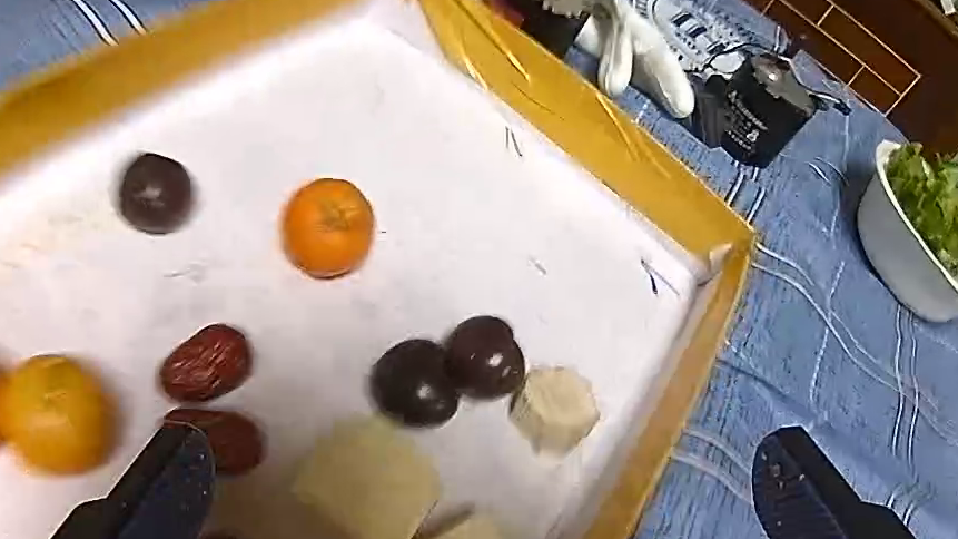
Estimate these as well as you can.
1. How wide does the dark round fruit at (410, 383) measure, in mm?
24 mm.
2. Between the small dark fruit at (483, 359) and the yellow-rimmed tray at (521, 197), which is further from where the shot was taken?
The yellow-rimmed tray.
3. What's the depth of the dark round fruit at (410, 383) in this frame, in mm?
206 mm.
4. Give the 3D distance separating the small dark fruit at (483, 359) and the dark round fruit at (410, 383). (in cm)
2.7 cm.
